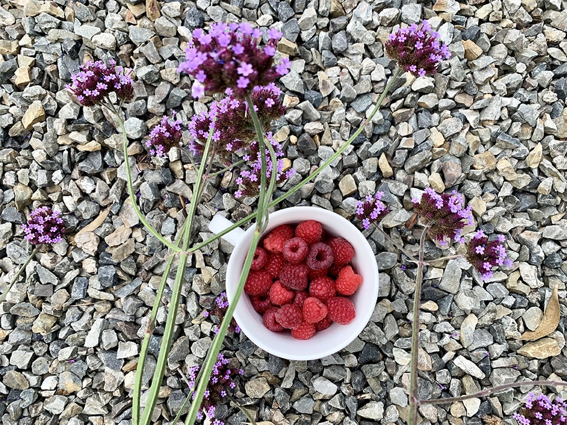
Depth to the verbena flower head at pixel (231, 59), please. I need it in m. 0.298
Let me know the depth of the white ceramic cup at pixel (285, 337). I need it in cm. 40.9
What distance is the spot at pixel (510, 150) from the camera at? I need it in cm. 45.5
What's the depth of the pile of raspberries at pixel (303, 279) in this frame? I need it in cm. 40.1
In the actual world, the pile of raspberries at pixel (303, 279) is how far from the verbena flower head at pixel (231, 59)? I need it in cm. 15.6
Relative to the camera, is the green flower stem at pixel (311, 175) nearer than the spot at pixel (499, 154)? yep
